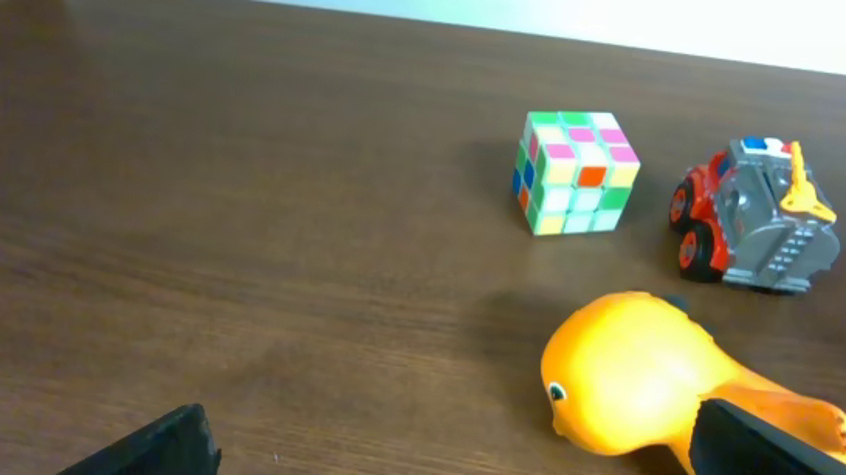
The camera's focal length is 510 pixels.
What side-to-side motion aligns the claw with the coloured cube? right 67 mm
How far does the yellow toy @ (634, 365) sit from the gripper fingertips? 119 mm
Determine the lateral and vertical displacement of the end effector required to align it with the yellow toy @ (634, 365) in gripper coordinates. right 68 mm, then down 51 mm
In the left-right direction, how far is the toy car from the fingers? right 155 mm
